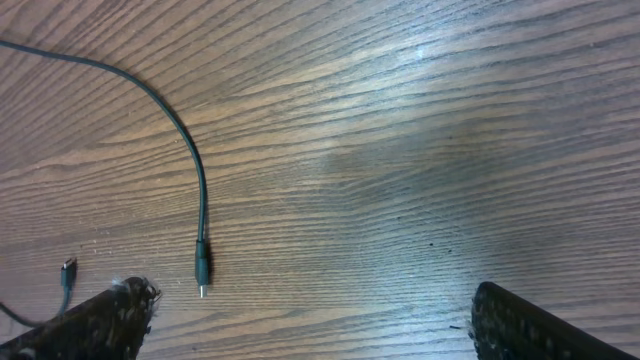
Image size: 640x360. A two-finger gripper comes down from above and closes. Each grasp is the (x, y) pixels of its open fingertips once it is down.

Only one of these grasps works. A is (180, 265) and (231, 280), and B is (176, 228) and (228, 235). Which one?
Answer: A

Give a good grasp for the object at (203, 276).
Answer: [[188, 259], [221, 265]]

